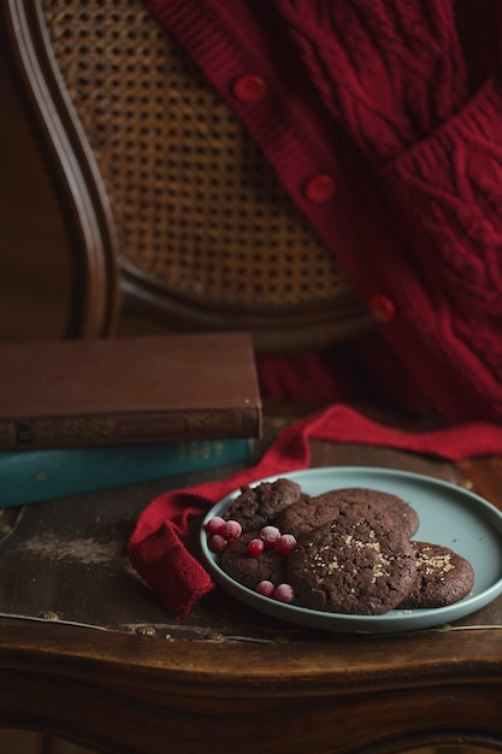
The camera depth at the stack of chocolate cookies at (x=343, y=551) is 75.6 centimetres.
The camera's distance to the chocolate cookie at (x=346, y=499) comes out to 82.8 centimetres.
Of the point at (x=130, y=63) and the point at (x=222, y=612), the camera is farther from the point at (x=130, y=63).
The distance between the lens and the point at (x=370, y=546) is 76.3 centimetres.
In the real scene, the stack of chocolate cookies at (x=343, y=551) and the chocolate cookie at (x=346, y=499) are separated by 7.7 centimetres, point to point.
